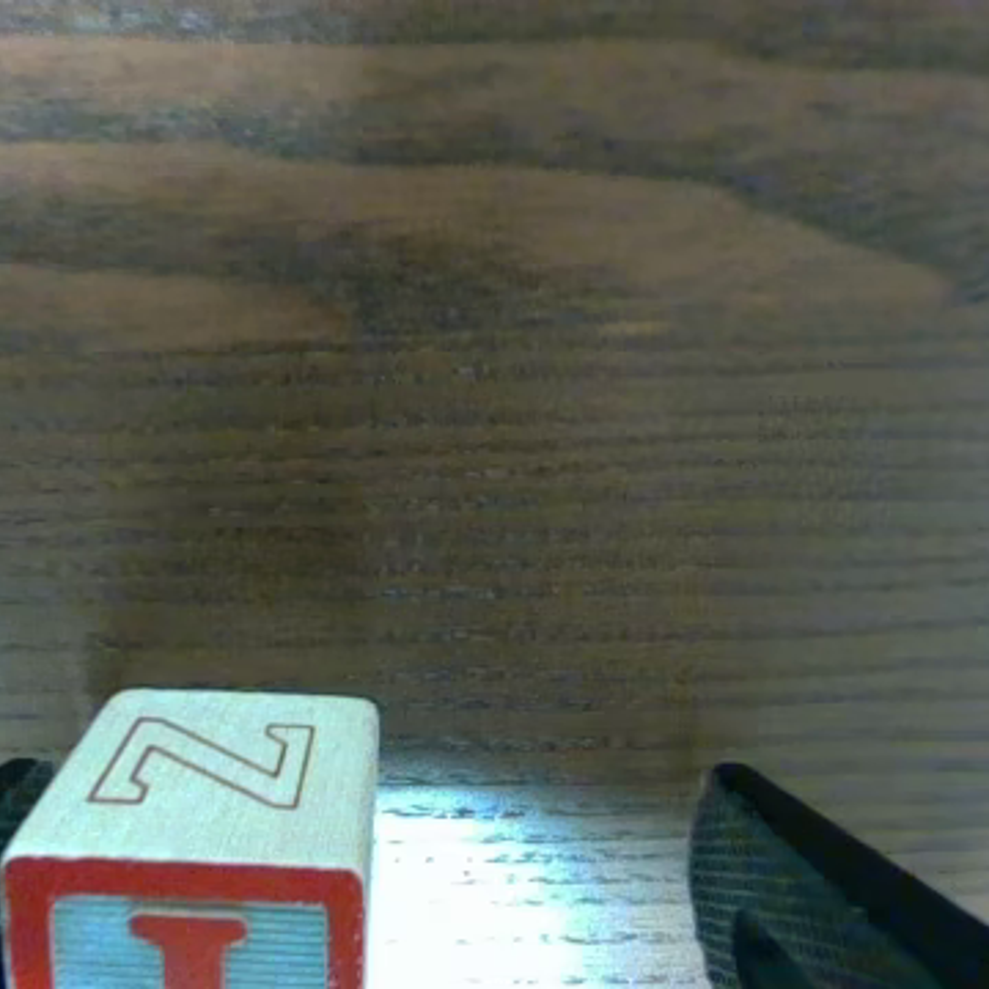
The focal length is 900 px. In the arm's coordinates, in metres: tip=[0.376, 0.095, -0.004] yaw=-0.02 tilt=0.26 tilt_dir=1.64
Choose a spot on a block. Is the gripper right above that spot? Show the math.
Block: pixel (193, 839)
Spot straight below the gripper: (360, 810)
Error right in the picture ≈ -0.013 m
Error up in the picture ≈ 0.010 m, after correcting for the viewing angle (in raw pixels, the point is below the landing spot)
Picture right, in the arm's axes = (cos(yaw), sin(yaw)) = (cos(-0.02), sin(-0.02)) = (1.000, -0.020)
Picture up, in the arm's axes = (-sin(yaw), cos(yaw)) = (0.020, 1.000)
Move = error right × picture right + error up × picture up = -0.013 × (1.000, -0.020) + 0.010 × (0.020, 1.000) = (-0.013, 0.010) m
New position = tip + move = (0.376, 0.095) + (-0.013, 0.010) = (0.363, 0.105) m
Length of the move = √((-0.013)² + 0.010²) = 0.016 m
Lined up (within 0.02 m)? 0.016 < 0.02, so yes
